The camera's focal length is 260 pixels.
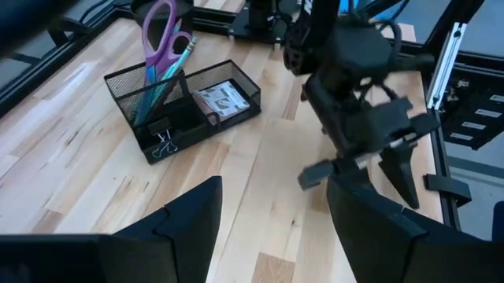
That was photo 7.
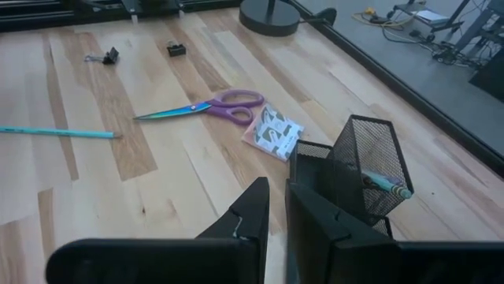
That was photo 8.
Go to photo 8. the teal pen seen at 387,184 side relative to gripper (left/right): Right
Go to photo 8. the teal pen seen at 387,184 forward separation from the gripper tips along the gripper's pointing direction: 11 cm
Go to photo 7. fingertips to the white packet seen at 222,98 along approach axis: 36 cm
